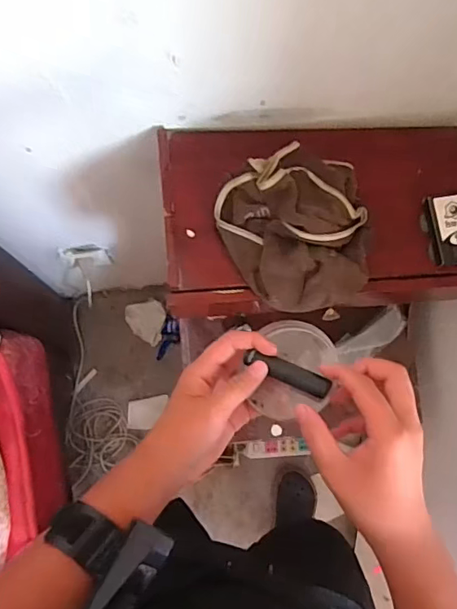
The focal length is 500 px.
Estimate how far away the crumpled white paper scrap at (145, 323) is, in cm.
127.1
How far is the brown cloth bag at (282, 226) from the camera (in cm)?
59.2
